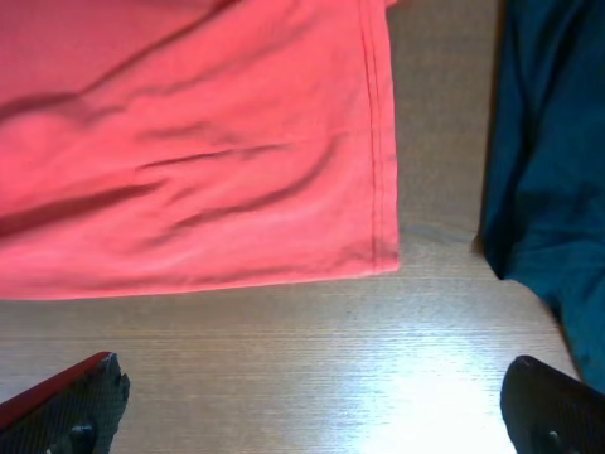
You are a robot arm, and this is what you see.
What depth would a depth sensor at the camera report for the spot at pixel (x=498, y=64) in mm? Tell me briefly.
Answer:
Maybe 311 millimeters.
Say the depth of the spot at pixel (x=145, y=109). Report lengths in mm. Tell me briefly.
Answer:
Around 292 millimeters.
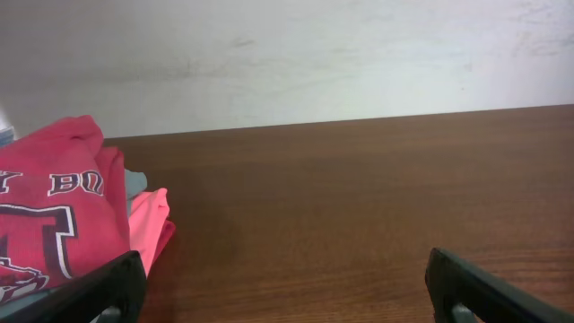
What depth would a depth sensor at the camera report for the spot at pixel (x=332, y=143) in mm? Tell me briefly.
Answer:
Maybe 545 millimeters.
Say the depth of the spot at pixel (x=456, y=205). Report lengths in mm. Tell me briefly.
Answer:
Around 373 millimeters.
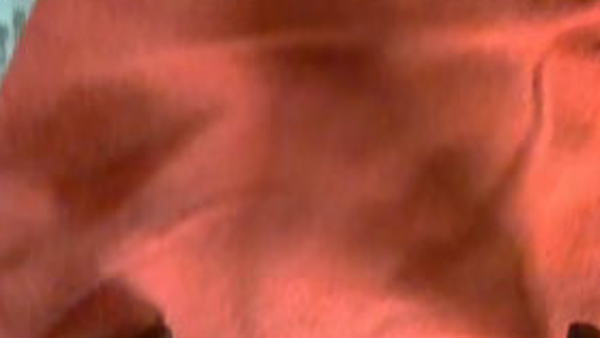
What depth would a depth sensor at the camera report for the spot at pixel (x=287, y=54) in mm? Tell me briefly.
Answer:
Maybe 104 millimeters.
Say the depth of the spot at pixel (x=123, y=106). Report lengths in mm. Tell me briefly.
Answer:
Around 103 millimeters.
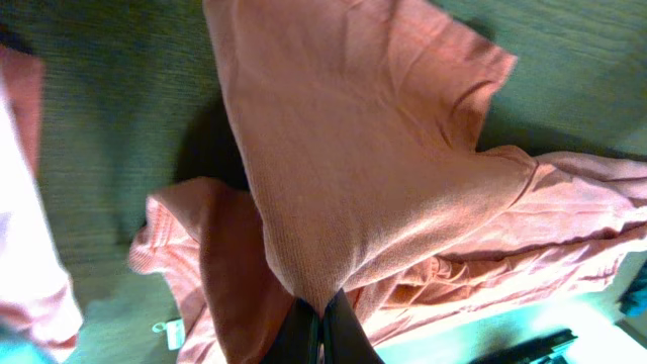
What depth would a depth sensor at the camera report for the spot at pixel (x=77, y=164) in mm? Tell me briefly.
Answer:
Maybe 154 millimeters.
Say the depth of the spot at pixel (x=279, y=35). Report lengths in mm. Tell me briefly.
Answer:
Around 159 millimeters.
